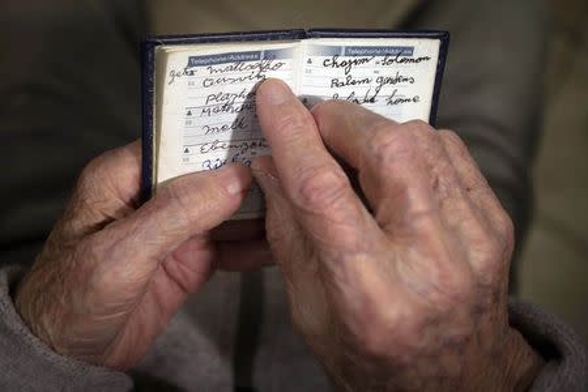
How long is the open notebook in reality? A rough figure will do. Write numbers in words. one hundred thirty-three millimetres
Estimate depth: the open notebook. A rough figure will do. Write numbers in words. four hundred forty-two millimetres
